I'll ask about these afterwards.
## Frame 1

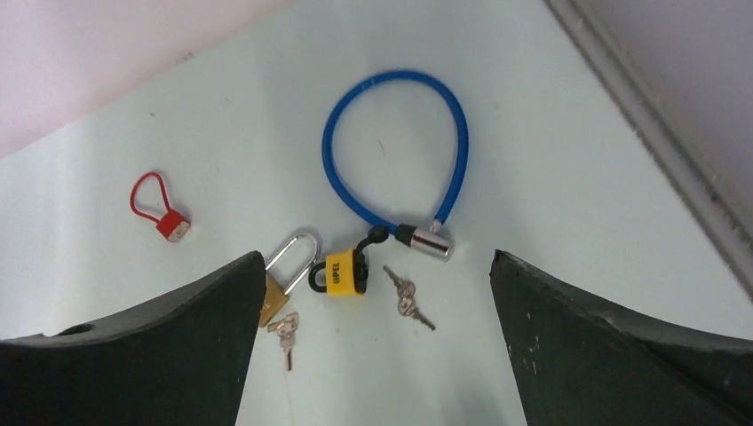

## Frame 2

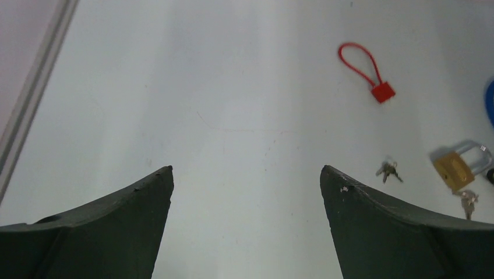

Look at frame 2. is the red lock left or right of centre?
right
